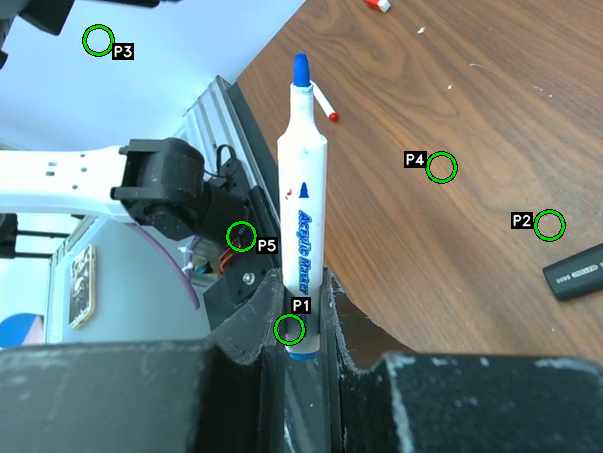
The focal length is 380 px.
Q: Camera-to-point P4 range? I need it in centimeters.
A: 32.7
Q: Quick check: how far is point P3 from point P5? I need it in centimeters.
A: 36.3
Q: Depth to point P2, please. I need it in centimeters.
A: 26.0
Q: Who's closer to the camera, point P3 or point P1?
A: point P1
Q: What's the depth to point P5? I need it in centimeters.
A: 44.6
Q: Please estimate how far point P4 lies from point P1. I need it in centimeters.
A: 25.1
